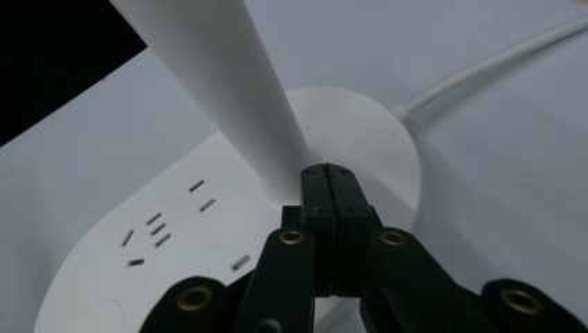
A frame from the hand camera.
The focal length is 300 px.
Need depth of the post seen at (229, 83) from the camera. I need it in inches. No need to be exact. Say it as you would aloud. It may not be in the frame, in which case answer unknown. three inches
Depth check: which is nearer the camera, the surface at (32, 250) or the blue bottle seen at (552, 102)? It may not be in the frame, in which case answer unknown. unknown
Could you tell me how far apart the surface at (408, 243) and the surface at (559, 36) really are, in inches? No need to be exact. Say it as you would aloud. seven inches
